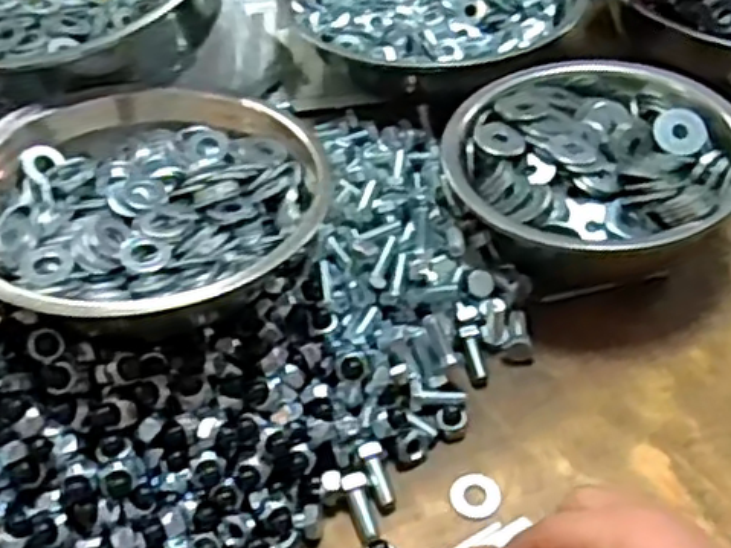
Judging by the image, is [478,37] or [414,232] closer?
[414,232]

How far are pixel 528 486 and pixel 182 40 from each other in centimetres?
34.7

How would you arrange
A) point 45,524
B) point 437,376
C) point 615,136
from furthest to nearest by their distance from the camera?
point 615,136 → point 437,376 → point 45,524

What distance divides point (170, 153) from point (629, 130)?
266 mm

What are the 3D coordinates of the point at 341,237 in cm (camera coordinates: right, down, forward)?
(-1.4, -2.1, 52.3)

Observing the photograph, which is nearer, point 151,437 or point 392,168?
point 151,437

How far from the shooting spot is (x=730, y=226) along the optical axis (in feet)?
1.877

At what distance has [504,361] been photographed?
0.510 m

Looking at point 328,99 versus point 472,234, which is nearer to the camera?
point 472,234

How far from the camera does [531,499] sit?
0.445 m

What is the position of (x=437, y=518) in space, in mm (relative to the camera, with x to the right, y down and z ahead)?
(35, 119, 440)

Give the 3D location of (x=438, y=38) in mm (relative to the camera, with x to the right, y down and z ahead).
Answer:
(53, -169, 658)

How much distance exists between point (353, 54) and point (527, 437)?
12.10 inches

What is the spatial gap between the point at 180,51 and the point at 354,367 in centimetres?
25.3

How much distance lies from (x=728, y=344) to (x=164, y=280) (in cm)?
31.3

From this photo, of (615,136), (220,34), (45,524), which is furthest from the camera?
(220,34)

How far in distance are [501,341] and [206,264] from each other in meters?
0.177

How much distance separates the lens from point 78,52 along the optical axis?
1.770 feet

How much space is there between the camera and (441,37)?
664 mm

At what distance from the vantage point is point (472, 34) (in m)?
0.685

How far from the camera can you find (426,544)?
0.429 metres

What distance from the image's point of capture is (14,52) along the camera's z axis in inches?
21.19

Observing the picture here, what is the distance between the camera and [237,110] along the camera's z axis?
498 mm
